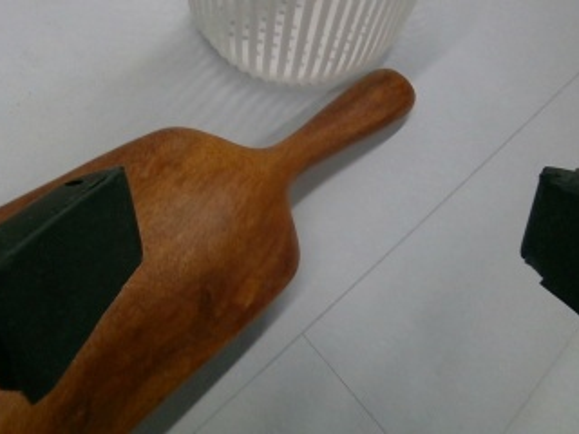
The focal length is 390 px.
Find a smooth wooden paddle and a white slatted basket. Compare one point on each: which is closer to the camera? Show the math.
Smooth wooden paddle: at (208, 185), depth ≈ 14.2 cm
White slatted basket: at (294, 40), depth ≈ 17.1 cm
Comparison: 14.2 < 17.1
Closer: smooth wooden paddle
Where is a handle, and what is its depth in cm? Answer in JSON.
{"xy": [375, 103], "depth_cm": 19.1}
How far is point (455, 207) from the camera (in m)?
0.205
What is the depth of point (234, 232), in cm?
13.8
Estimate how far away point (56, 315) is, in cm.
6.5
